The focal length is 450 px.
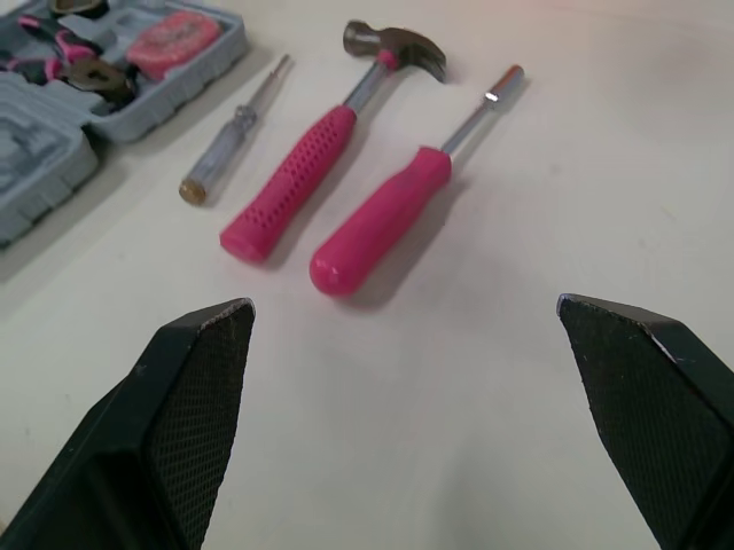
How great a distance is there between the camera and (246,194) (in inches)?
8.89

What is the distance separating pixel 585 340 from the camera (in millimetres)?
91

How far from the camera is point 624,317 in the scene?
0.077 m

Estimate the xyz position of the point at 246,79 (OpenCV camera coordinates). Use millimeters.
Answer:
(-78, -124, 281)

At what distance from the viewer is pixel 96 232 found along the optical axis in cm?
22.3

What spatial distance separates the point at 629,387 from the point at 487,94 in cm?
19.9

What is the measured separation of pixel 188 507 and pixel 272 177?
0.172m

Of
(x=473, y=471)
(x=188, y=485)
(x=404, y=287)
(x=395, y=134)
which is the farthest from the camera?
(x=395, y=134)

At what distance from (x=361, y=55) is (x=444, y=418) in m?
0.228

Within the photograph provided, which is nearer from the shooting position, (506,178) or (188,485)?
(188,485)

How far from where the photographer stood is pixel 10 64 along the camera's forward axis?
12.18 inches

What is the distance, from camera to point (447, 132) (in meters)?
0.231

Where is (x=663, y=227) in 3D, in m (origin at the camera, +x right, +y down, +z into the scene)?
(0.122, -0.020, 0.184)

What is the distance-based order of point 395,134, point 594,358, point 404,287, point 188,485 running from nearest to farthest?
point 188,485
point 594,358
point 404,287
point 395,134

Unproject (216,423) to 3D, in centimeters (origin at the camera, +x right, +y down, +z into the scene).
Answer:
(-2.6, 2.6, 7.7)

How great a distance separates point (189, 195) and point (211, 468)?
0.179 meters

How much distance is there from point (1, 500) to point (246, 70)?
0.254 meters

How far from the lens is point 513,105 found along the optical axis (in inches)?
9.34

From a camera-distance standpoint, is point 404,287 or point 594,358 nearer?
point 594,358

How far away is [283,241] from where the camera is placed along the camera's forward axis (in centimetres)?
20.7

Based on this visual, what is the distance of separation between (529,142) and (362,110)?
0.092 meters

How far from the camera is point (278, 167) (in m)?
0.218

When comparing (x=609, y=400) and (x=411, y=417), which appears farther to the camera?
(x=411, y=417)
